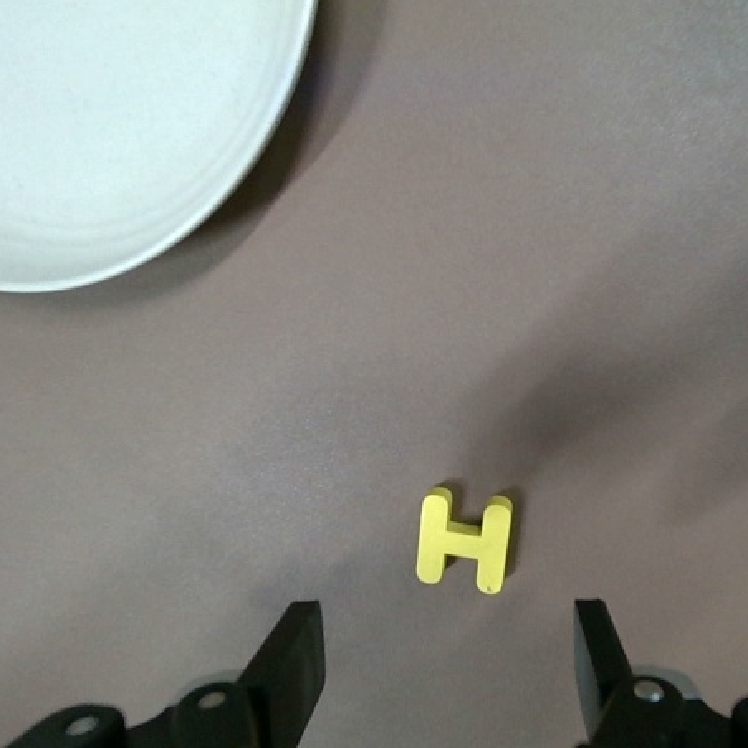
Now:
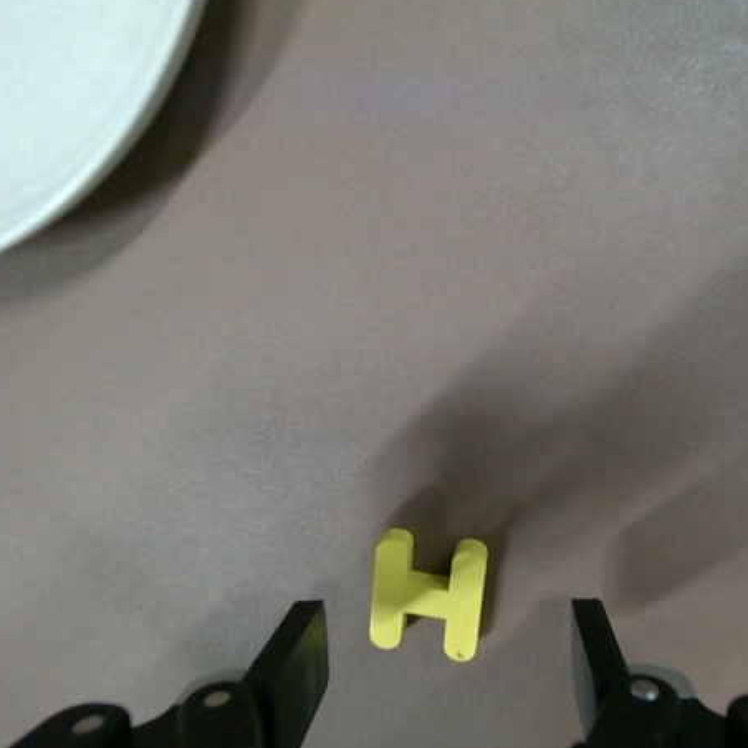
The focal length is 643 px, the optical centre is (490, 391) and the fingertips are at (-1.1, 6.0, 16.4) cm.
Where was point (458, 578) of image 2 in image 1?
[488, 527]
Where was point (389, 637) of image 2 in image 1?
[432, 574]
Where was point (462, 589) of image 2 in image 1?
[492, 536]
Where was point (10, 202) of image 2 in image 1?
[139, 224]
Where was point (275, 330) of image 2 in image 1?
[343, 325]
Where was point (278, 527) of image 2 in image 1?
[343, 484]
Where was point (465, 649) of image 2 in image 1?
[494, 584]
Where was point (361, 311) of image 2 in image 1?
[413, 311]
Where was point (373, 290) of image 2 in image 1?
[423, 294]
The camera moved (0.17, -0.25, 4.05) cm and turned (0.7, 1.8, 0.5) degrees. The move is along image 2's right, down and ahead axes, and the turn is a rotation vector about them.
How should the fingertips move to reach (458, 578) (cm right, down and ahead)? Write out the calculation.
Same point in image 1: (488, 527)
Lens distortion: small
With the camera's turn undone = (488, 527) rotated by (-0.7, -1.8, -0.5) degrees = (469, 535)
Parallax in y = 535 - 578 = -43 px
Pixels from centre = 535 - 391 = 144 px
Depth = (focal length * move down - pixels from centre * move ahead) / parallax = (643 * (-0.25) - 144 * 4.05) / (-43) = (-160.75 - 583.2) / (-43) = -743.95 / (-43) = 17.3 cm
Right of the camera = (x - centre x) * depth / focal length = (458 - 490) * 17.3 / 643 = -0.9 cm
Down from the camera = (y - centre y) * depth / focal length = (578 - 391) * 17.3 / 643 = 5.0 cm
Offset = (right, down, depth) - fingertips = (-0.9, 5.0, 17.3) - (-1.1, 6.0, 16.4) = (0.2, -1.0, 0.9) cm
Would the fingertips close on that exact spot? maybe
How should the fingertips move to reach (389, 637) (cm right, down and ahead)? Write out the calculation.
Same point in image 1: (432, 574)
Lens distortion: small
With the camera's turn undone = (432, 574) rotated by (-0.7, -1.8, -0.5) degrees = (413, 584)
Parallax in y = 584 - 637 = -53 px
Pixels from centre = 584 - 391 = 193 px
Depth = (focal length * move down - pixels from centre * move ahead) / parallax = (643 * (-0.25) - 193 * 4.05) / (-53) = (-160.75 - 781.65) / (-53) = -942.4 / (-53) = 17.8 cm
Right of the camera = (x - centre x) * depth / focal length = (389 - 490) * 17.8 / 643 = -2.8 cm
Down from the camera = (y - centre y) * depth / focal length = (637 - 391) * 17.8 / 643 = 6.8 cm
Offset = (right, down, depth) - fingertips = (-2.8, 6.8, 17.8) - (-1.1, 6.0, 16.4) = (-1.7, 0.8, 1.4) cm
Would the fingertips close on that exact spot? maybe
